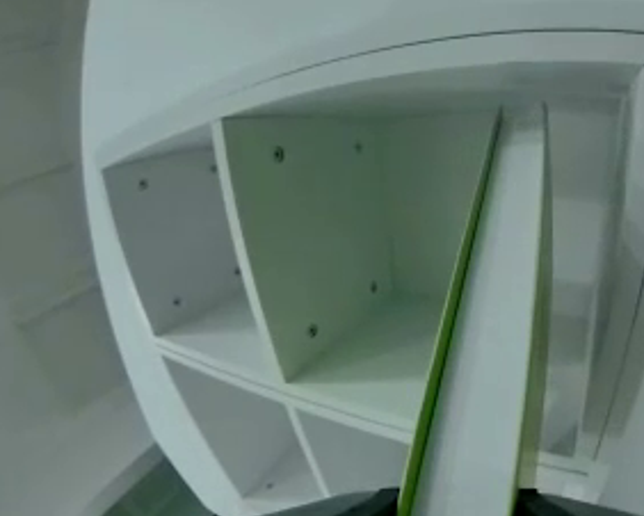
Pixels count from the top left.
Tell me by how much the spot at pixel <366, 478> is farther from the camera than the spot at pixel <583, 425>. 31.9 cm
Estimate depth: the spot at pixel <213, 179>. 60.7 cm
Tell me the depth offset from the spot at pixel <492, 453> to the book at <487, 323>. 2.4 cm
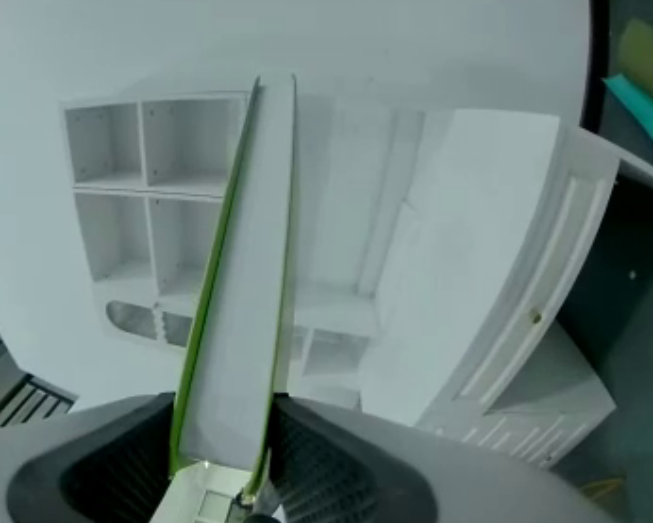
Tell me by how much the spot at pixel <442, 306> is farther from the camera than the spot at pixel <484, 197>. 11.0 cm
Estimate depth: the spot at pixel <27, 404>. 160.8 cm
